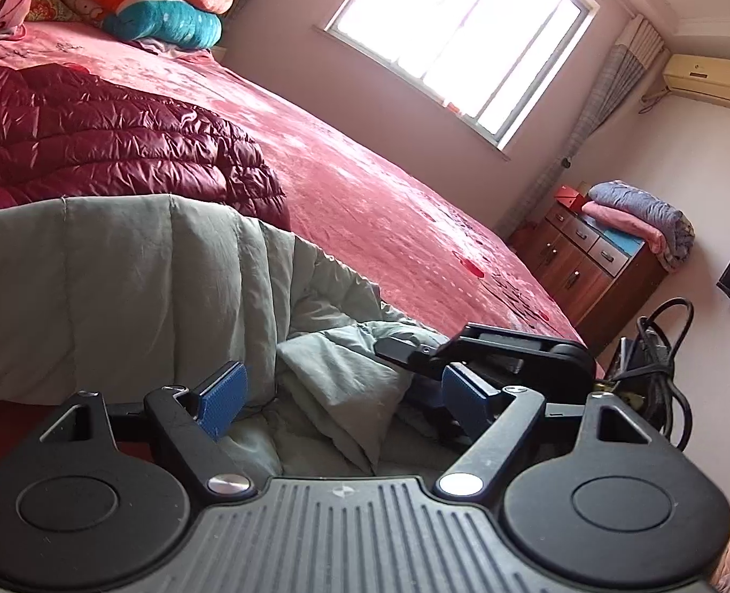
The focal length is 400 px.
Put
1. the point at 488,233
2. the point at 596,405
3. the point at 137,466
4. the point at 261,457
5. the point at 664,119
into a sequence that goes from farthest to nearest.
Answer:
the point at 664,119, the point at 488,233, the point at 261,457, the point at 596,405, the point at 137,466

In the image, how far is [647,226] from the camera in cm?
144.3

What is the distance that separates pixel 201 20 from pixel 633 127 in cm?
260.9

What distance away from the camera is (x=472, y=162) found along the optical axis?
7.627 ft

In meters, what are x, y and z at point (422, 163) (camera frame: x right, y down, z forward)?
(0.358, -0.805, 2.318)

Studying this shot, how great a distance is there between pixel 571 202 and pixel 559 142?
53.2 cm

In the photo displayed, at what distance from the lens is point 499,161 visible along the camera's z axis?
232.1cm

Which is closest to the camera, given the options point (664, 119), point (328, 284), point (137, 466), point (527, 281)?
point (137, 466)

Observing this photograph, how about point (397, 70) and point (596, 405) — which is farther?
point (397, 70)

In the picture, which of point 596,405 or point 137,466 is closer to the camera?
point 137,466

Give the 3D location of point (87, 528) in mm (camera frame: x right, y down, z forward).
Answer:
(-42, 37, 42)

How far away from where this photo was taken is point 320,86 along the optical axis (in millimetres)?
2054

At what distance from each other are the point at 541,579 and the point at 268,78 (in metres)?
2.41

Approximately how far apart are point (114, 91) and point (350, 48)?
210.5cm

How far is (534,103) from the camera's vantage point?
6.988ft

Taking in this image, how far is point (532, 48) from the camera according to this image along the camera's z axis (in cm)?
202.6

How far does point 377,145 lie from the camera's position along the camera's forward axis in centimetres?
224.9

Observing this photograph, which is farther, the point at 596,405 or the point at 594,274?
the point at 594,274

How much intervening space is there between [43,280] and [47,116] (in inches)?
7.71

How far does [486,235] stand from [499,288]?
2.088ft

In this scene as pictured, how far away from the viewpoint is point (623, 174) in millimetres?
2050

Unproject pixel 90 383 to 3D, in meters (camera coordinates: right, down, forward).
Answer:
(-0.099, 0.033, 0.117)

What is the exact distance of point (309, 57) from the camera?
1.96 meters
